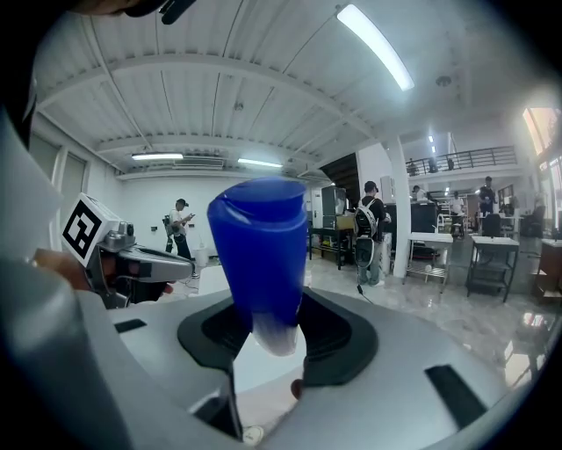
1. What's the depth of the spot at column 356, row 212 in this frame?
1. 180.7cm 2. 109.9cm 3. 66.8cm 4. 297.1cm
1.
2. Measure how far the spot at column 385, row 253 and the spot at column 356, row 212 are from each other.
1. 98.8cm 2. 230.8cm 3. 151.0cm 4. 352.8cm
1.
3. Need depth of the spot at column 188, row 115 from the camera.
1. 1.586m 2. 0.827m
1.
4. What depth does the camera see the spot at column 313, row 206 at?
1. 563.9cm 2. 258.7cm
1.
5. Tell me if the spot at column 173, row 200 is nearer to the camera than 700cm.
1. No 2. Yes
2.
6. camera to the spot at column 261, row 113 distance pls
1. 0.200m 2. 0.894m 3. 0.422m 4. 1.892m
4.
